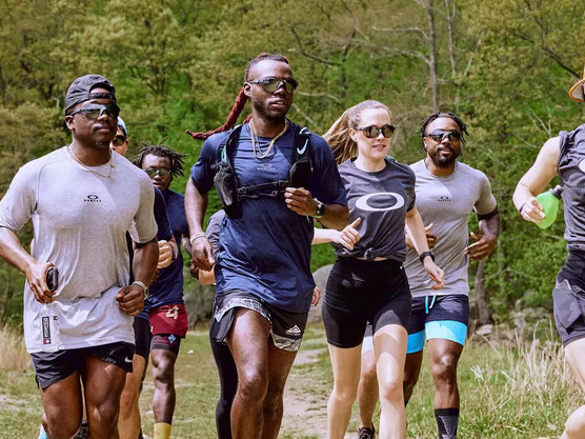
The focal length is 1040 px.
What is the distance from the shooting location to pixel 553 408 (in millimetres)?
9403

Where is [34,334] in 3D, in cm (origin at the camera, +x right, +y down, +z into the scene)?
(-125, 56, 498)

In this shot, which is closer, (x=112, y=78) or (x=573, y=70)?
(x=573, y=70)

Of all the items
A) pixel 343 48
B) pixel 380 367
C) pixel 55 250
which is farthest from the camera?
pixel 343 48

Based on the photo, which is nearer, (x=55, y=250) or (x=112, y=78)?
(x=55, y=250)

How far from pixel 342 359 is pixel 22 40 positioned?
3297 cm

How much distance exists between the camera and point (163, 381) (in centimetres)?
757

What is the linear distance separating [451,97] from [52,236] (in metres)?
27.3

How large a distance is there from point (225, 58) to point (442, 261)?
28.4 metres

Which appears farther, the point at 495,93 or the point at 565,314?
the point at 495,93

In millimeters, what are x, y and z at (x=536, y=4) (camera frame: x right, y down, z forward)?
(6184, -5477, 27237)

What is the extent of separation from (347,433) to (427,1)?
21.3 meters

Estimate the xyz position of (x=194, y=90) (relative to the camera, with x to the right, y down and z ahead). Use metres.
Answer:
(-3.51, -4.63, 37.05)

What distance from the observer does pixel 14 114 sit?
101ft

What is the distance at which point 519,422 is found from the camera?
916 centimetres

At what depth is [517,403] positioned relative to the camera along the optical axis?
9.88 meters

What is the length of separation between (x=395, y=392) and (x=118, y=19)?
99.1 ft

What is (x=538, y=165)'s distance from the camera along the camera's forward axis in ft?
19.0

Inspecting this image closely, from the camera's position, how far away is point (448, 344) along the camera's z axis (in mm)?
7343

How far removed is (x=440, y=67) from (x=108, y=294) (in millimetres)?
28910

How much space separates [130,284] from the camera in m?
5.16

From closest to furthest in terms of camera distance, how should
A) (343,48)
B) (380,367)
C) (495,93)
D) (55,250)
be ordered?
1. (55,250)
2. (380,367)
3. (495,93)
4. (343,48)

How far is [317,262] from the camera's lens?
33.8 m
